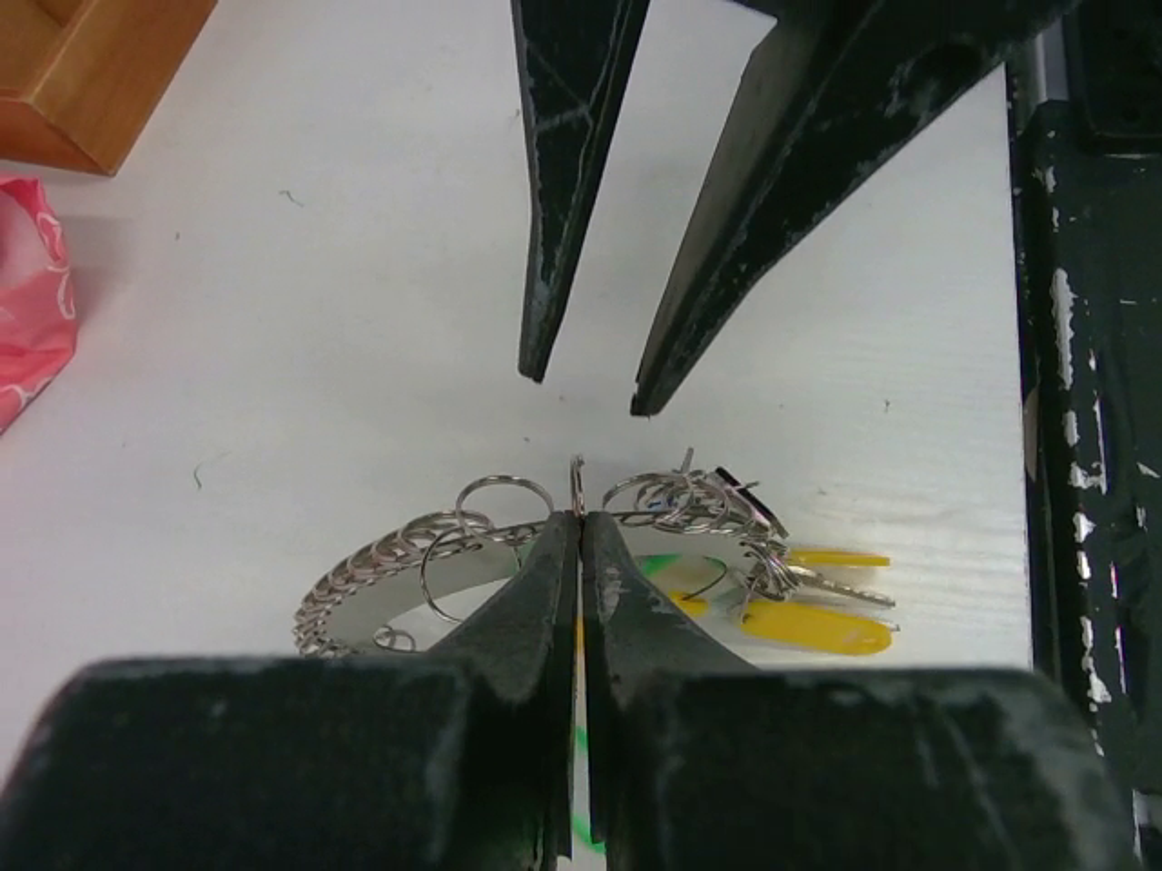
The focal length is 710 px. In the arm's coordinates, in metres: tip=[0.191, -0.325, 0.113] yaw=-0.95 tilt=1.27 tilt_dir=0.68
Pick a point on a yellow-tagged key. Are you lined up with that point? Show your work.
Yellow-tagged key: pixel (825, 630)
Going straight down, the gripper lands at: (641, 598)
Error right in the image ≈ 0.058 m
Error up in the image ≈ -0.013 m
Image right, in the arm's axes = (cos(yaw), sin(yaw)) = (cos(-0.95), sin(-0.95)) = (0.582, -0.813)
Image up, in the arm's axes = (-sin(yaw), cos(yaw)) = (0.813, 0.582)
Move = error right * image right + error up * image up = 0.058 * (0.582, -0.813) + (-0.013) * (0.813, 0.582) = (0.023, -0.055) m
New position = tip + move = (0.191, -0.325) + (0.023, -0.055) = (0.214, -0.380) m
Length of the move = sqrt(0.023^2 + (-0.055)^2) = 0.060 m
Lined up (within 0.02 m)? 0.060 >= 0.02, so no
